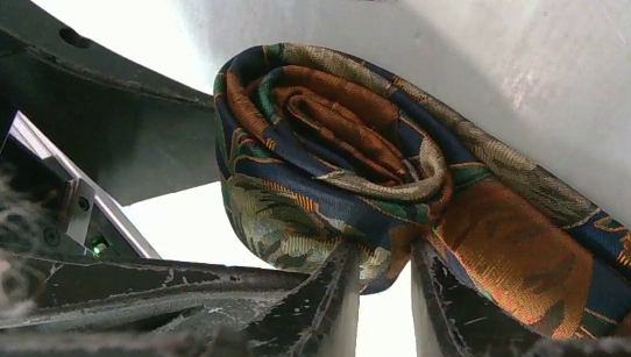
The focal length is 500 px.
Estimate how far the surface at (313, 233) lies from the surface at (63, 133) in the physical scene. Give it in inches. 3.7 inches
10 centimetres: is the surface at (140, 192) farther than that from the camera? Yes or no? yes
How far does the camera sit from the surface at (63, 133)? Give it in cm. 17.5 centimetres
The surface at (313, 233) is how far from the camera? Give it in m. 0.139 metres
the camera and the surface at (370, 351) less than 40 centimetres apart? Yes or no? yes
